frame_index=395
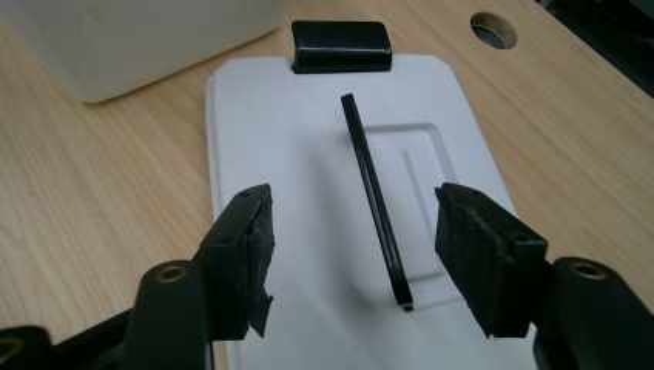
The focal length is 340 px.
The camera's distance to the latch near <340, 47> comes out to 22.1 centimeters.
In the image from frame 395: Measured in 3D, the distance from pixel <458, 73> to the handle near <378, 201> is 17.3 centimeters.
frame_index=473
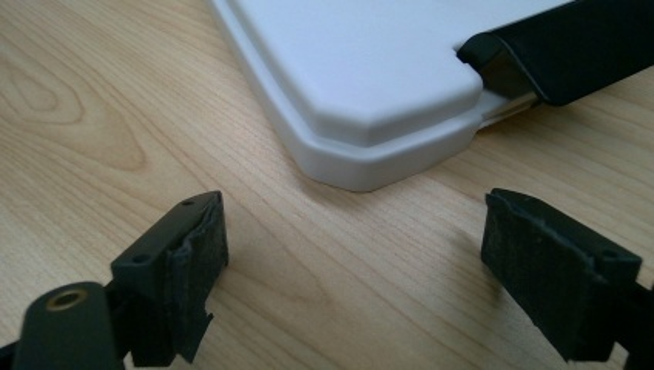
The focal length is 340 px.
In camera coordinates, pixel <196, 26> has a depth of 15.7 centimeters.
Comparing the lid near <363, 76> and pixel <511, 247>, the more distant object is the lid near <363, 76>.
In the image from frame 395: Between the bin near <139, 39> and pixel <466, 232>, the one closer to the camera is pixel <466, 232>.
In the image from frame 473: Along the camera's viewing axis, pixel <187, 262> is 6.3 centimeters out.
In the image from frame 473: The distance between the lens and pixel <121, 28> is 15.5 centimeters.
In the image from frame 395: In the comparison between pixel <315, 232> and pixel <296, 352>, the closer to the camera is pixel <296, 352>.
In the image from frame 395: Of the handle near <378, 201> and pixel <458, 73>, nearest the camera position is the handle near <378, 201>.
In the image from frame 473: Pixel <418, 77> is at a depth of 10.0 centimeters.
